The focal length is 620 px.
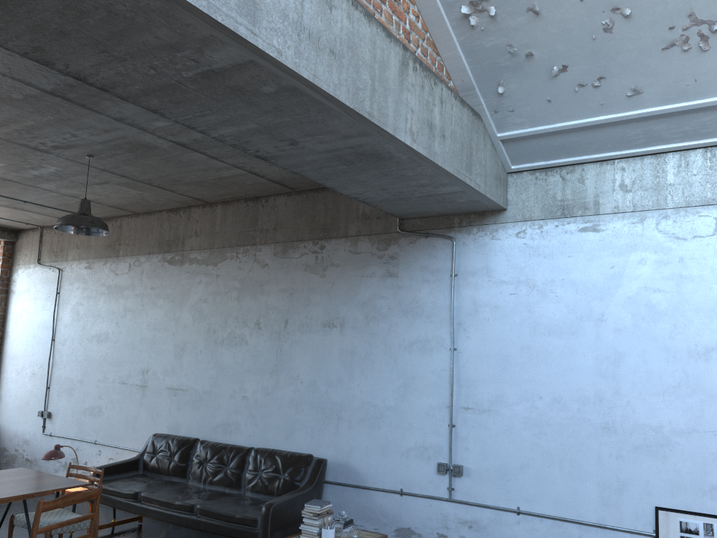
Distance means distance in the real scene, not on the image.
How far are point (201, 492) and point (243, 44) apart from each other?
501 cm

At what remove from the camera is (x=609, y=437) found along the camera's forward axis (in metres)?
4.99

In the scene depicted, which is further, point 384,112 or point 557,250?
point 557,250

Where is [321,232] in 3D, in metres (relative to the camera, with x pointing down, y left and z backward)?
(-0.40, 0.41, -6.84)

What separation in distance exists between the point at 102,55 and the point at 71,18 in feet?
1.09

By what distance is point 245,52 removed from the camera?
115 inches

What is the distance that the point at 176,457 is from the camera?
698cm

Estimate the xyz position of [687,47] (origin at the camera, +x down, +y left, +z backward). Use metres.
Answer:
(-1.52, -2.25, -4.25)

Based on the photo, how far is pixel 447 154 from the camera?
4.62 metres

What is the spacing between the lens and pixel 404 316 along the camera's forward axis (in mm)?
6142

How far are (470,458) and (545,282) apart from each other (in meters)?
1.71

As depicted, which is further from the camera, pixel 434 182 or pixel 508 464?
pixel 508 464

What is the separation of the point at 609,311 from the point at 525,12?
2.45 meters

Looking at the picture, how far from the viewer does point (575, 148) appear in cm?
531

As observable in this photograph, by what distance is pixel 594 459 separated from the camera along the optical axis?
5.03 meters

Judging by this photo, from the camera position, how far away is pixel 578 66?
15.2 feet

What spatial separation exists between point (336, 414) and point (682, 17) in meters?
4.57

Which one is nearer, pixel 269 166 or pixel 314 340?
pixel 269 166

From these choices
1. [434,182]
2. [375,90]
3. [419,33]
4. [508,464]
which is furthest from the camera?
[508,464]

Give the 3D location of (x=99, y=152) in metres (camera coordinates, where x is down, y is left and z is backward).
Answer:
(-1.13, 2.50, -6.00)

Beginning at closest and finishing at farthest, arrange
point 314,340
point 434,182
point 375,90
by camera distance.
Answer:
point 375,90, point 434,182, point 314,340

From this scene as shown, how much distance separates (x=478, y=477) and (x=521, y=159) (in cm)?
287

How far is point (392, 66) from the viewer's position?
156 inches
